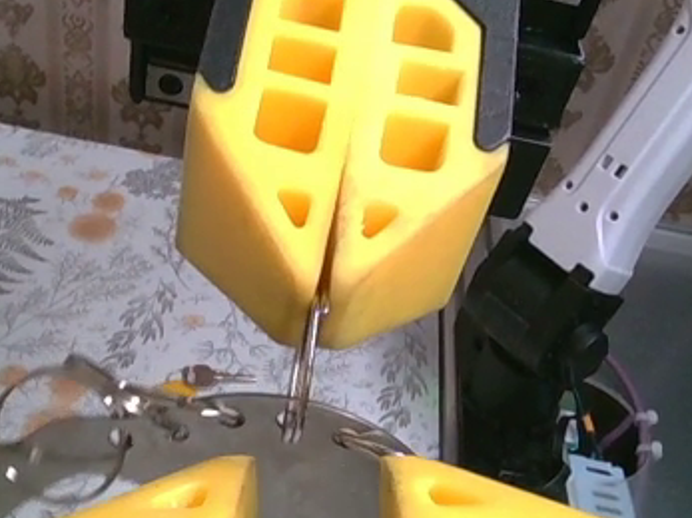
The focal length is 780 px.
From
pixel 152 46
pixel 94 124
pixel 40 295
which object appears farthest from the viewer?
pixel 94 124

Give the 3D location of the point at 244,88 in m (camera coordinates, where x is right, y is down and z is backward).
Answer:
(-0.016, -0.026, -0.116)

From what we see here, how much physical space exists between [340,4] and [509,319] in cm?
38.6

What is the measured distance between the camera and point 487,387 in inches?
20.98

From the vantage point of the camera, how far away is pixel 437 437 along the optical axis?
1.835 ft

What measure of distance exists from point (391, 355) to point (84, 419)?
233 mm

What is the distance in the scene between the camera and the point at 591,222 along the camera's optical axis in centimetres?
46.7

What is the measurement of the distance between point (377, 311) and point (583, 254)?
377 millimetres

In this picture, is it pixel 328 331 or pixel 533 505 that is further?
pixel 328 331

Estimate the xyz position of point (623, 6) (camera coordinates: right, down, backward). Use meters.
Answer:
(0.253, -0.231, -0.707)

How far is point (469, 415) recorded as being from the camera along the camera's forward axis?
1.828 ft

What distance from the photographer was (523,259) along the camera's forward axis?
491 mm

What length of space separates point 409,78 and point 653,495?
51.0 cm

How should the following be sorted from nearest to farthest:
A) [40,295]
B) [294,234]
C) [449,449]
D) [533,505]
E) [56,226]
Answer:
[533,505] → [294,234] → [449,449] → [40,295] → [56,226]

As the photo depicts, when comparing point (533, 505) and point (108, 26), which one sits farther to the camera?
point (108, 26)

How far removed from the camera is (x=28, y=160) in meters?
0.73

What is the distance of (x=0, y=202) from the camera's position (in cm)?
67.1

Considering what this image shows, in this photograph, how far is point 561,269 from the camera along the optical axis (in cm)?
47.8

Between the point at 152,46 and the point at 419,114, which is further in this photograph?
the point at 152,46

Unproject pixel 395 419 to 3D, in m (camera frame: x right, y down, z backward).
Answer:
(0.035, 0.114, -0.565)

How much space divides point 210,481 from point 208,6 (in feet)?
0.36

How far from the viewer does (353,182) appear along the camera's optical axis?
0.369 feet

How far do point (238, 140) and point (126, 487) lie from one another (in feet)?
1.37
